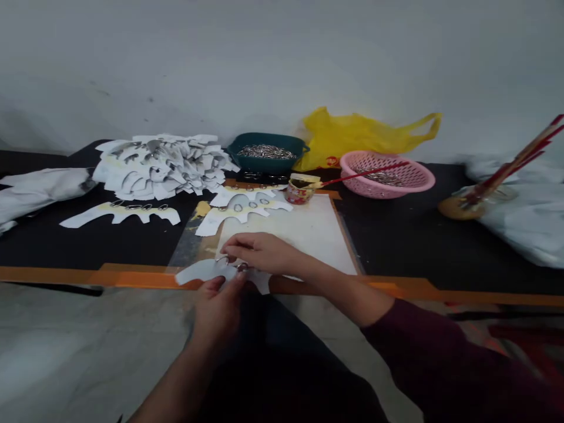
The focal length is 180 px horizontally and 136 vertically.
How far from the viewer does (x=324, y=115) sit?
532 mm

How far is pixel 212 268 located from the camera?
253mm

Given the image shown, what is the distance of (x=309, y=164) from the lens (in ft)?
1.892

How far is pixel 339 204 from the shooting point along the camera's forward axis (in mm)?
508

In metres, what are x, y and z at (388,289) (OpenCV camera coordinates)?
(0.181, 0.179, 0.349)

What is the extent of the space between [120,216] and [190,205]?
14.8 cm

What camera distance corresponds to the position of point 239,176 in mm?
539

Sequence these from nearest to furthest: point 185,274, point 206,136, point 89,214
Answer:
1. point 185,274
2. point 89,214
3. point 206,136

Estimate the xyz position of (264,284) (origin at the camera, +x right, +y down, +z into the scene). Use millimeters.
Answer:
(-29, 151, 286)

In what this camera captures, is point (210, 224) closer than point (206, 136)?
Yes

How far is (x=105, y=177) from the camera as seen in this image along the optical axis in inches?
14.57

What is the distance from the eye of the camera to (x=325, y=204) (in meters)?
0.494

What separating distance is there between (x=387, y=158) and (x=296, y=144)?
29.3 centimetres

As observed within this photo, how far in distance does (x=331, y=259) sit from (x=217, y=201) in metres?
0.299

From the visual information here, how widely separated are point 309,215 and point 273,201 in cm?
10.0

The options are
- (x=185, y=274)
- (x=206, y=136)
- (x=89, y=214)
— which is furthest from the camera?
(x=206, y=136)

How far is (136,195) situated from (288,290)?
0.425 meters

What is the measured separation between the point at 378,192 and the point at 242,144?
1.431 feet

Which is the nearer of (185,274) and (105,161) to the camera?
(185,274)

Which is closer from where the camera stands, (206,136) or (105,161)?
(105,161)

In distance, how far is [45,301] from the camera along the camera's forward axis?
2.232ft

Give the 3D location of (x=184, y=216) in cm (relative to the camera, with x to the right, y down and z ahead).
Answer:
(-21.9, 1.3, 38.5)

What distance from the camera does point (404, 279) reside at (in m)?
0.371
